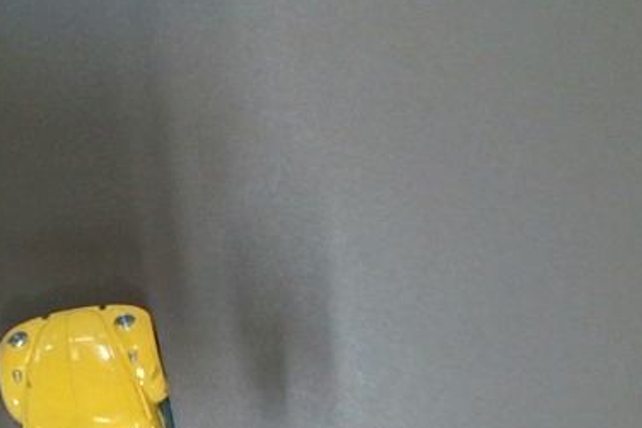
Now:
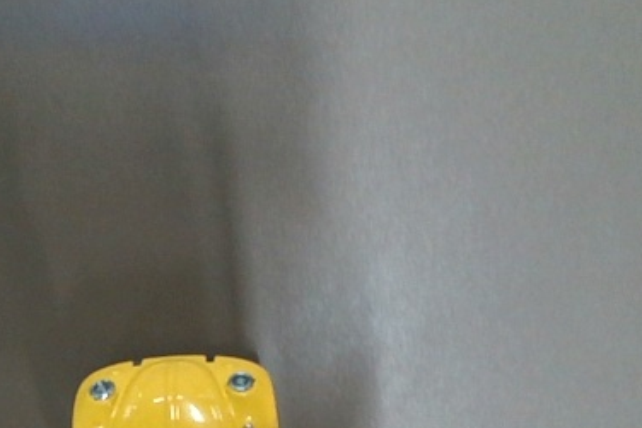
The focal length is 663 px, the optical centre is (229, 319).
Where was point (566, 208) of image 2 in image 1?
out of view
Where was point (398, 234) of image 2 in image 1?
out of view
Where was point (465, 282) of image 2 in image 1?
out of view
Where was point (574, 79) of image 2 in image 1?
out of view
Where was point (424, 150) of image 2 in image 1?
out of view
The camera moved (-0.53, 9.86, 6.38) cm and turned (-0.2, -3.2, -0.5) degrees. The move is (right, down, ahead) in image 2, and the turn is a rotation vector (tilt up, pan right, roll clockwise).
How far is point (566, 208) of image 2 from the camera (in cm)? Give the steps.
In image 1: out of view, so can't triangulate
Estimated depth: about 15.5 cm
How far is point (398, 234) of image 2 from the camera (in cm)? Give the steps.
In image 1: out of view, so can't triangulate
Estimated depth: about 15.6 cm
